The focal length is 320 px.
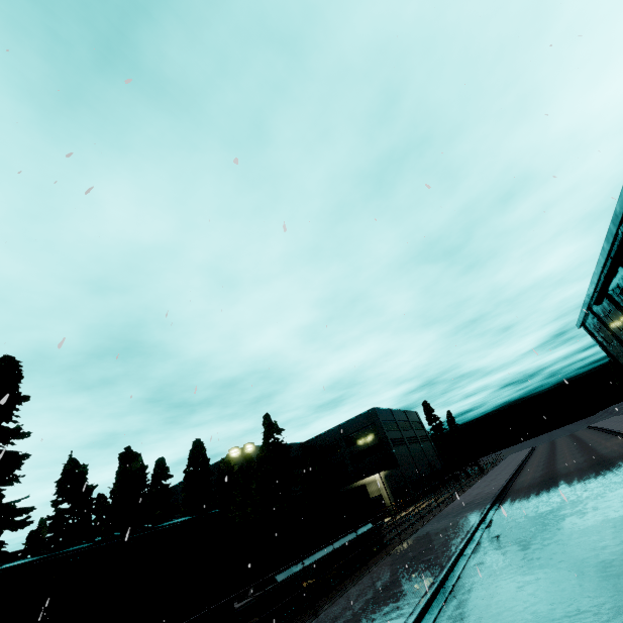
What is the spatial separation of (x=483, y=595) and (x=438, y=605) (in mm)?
1453

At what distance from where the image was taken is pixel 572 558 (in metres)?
10.3

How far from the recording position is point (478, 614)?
914cm

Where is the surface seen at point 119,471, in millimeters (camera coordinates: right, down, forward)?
(-22626, 18869, 38053)

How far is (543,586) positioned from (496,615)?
1815 millimetres

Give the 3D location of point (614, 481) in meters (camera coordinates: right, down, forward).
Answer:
(16.55, 9.30, 17.69)

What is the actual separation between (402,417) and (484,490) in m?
34.3

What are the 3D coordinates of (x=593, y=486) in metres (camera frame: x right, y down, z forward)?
(16.00, 9.95, 18.39)

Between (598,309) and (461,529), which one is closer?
(461,529)

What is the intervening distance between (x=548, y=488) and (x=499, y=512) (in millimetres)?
4649

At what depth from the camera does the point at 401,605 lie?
11146mm

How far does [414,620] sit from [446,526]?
1435 cm

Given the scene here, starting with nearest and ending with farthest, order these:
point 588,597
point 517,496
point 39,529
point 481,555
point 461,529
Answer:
1. point 588,597
2. point 481,555
3. point 461,529
4. point 517,496
5. point 39,529

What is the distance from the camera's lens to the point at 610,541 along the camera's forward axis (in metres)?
10.5

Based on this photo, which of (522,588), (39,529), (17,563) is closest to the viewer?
(17,563)

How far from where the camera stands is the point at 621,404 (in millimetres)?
76818

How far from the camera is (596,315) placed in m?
48.1

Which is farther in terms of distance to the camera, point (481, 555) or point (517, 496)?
point (517, 496)

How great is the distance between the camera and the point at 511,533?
50.9ft

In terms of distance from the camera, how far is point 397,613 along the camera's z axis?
1060cm

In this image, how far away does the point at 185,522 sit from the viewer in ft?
42.0

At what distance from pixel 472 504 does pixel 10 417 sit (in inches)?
1310

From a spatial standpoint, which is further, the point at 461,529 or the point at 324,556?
the point at 461,529
